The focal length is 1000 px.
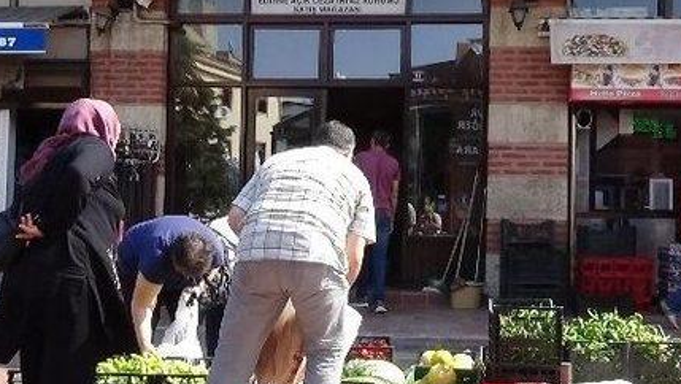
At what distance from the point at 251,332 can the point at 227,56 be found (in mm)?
7140

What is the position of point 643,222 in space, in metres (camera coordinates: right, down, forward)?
(3.32, 0.34, 10.91)

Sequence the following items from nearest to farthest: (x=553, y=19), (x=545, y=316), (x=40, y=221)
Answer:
(x=40, y=221) → (x=545, y=316) → (x=553, y=19)

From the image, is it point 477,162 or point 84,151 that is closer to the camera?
point 84,151

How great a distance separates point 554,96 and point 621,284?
2.12 m

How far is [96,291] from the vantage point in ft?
16.0

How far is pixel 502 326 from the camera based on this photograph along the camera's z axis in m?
5.92

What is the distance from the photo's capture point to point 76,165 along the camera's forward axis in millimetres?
4653

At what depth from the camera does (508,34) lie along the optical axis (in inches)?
425

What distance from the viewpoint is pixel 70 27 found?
1162cm

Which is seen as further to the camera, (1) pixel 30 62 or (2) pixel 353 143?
(1) pixel 30 62

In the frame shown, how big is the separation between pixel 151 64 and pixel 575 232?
199 inches

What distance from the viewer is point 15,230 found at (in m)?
4.76

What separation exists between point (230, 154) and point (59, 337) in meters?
6.89

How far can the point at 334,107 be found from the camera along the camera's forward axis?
38.3 ft

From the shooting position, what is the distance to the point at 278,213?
4.69m

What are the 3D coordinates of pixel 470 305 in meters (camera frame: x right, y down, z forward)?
(1.37, 1.19, 10.52)

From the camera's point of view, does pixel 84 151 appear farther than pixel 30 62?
No

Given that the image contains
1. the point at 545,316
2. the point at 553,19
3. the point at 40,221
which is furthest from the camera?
the point at 553,19

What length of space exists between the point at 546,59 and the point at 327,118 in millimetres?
2561

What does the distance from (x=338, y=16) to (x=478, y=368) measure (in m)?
6.03

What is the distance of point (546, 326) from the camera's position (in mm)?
5935

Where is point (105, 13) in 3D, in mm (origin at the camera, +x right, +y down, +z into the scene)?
(-2625, -1997, 11350)
